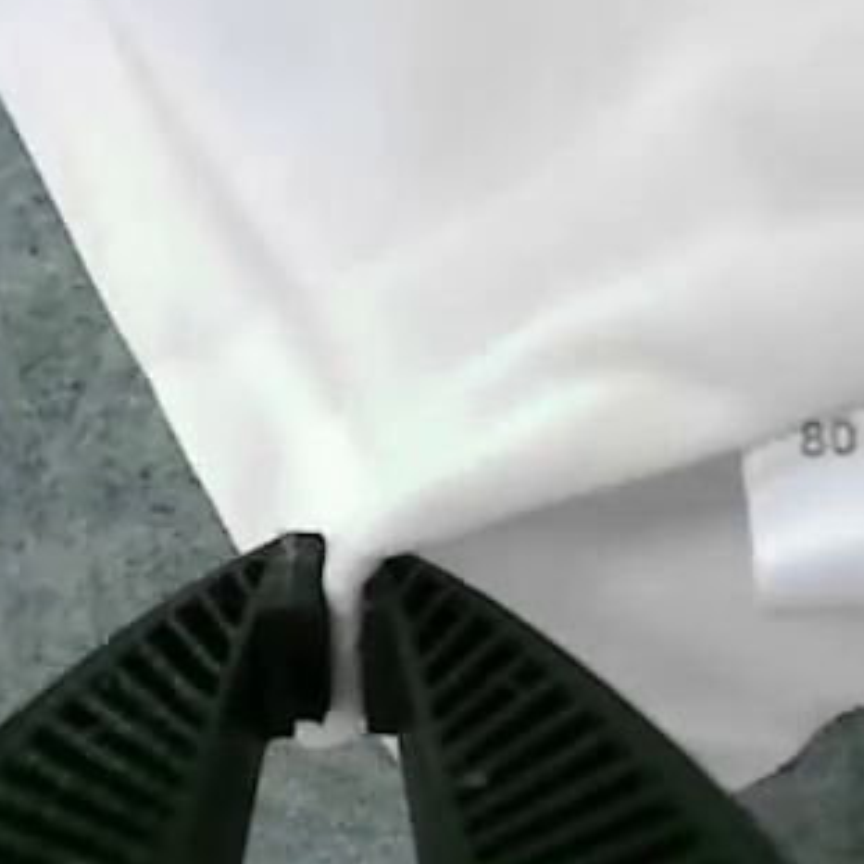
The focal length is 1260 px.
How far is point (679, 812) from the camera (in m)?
0.088
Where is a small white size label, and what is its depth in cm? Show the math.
Pixel: (837, 504)
Opposite edges: (830, 416), (846, 607)
Apparent size = sqrt((846 - 830)^2 + (607 - 416)^2) = 192 px
Physical size ≈ 1.8 cm
Depth = focal length * physical size / apparent size = 1260 * 1.8 / 192 = 11.8 cm
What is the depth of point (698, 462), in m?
0.119
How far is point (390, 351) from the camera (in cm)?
13.2
